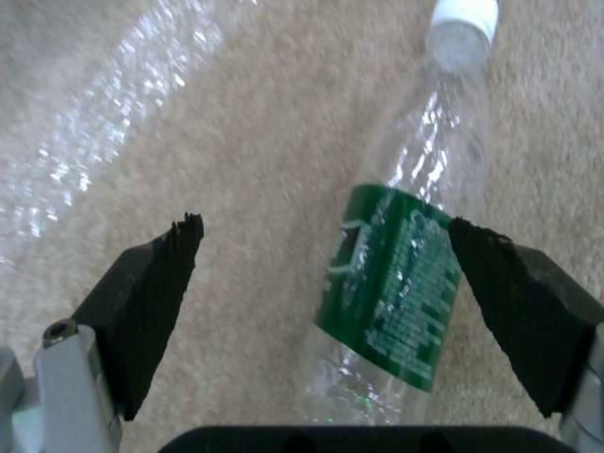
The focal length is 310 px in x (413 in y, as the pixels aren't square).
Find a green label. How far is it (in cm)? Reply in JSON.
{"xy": [393, 274], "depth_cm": 12.5}
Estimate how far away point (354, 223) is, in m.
0.138
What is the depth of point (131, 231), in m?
0.198
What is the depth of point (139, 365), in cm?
8.0
